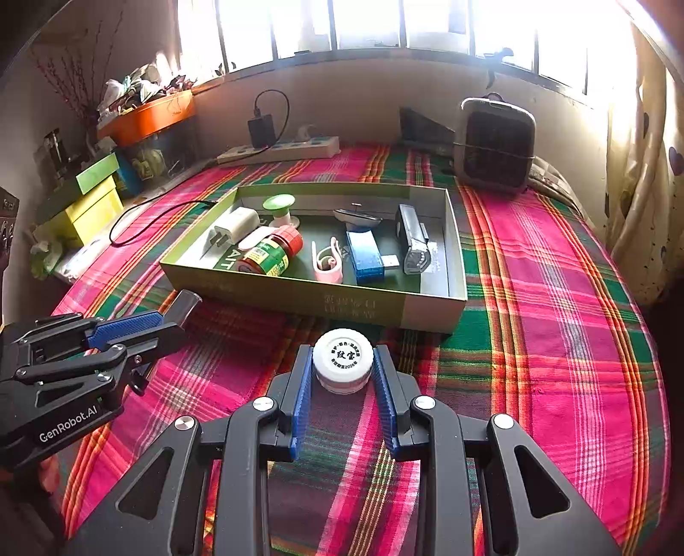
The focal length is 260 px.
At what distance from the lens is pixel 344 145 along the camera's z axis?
50.0cm

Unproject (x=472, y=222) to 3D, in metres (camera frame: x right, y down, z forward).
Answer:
(0.148, -0.072, 0.261)

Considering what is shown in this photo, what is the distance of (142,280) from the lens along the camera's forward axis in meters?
0.239

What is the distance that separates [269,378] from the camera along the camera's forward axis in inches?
6.07

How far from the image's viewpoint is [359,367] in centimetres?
10.7

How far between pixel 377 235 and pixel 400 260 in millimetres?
43

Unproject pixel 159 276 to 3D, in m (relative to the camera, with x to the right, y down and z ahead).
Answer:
(-0.199, -0.012, 0.239)

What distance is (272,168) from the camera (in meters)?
0.436

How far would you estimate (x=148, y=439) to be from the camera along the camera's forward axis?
0.388ft

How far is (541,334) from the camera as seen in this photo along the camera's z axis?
6.03 inches

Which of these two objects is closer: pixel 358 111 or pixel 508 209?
pixel 508 209

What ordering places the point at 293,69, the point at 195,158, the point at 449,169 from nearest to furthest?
the point at 449,169 → the point at 293,69 → the point at 195,158

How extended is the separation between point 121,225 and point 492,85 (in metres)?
0.776

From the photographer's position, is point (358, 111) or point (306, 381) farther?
point (358, 111)

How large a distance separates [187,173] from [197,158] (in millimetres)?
106

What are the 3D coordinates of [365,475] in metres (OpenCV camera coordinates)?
(0.013, 0.097, 0.110)

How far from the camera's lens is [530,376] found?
0.437 feet

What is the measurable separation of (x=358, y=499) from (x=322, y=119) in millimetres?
612

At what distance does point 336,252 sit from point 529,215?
27.3 cm

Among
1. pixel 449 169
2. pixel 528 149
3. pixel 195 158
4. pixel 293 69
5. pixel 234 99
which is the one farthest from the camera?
pixel 195 158

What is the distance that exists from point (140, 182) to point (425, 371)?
0.744 m

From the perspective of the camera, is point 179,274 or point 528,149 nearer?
point 179,274

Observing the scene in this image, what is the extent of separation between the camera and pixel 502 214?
0.274 metres
